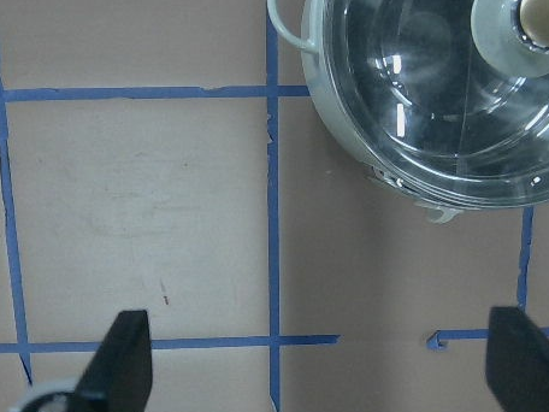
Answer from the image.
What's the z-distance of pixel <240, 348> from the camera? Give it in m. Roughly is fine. Approximately 0.55 m.
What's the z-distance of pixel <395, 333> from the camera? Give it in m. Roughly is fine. Approximately 0.55 m.
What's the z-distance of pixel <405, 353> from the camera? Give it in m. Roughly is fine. Approximately 0.55 m.
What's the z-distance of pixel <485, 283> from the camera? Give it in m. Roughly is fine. Approximately 0.54 m.
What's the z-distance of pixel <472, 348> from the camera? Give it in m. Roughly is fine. Approximately 0.55 m.
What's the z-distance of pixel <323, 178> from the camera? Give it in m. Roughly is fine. Approximately 0.51 m.
